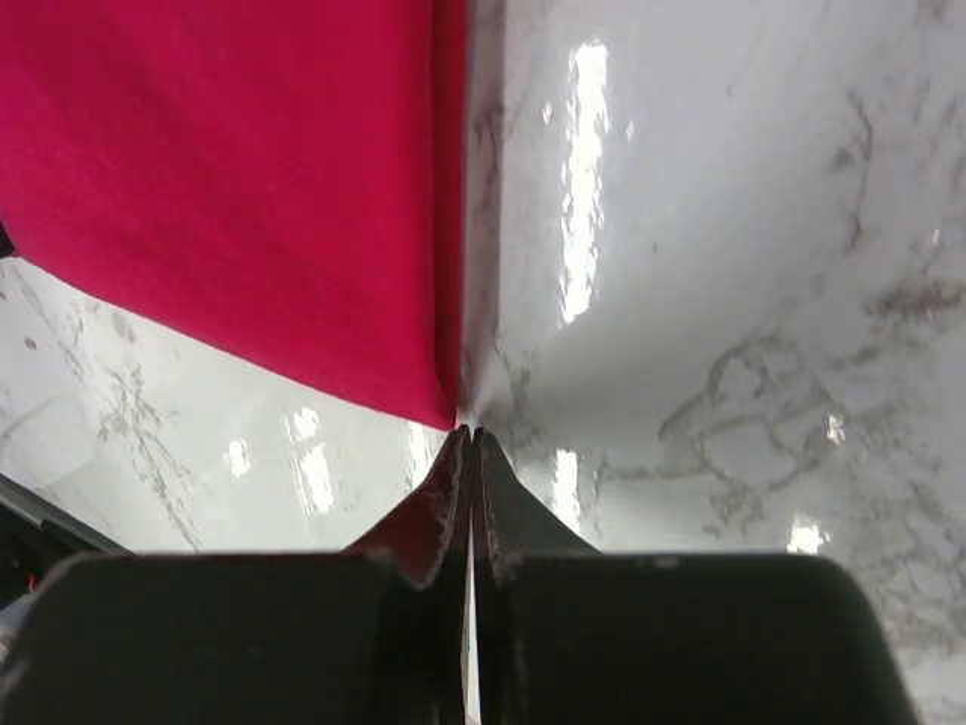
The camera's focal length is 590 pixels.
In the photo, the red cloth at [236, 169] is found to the left of the gripper.
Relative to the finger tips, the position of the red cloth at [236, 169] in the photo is higher.
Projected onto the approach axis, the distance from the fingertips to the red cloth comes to 2.0 in.
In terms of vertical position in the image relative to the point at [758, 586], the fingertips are further up.
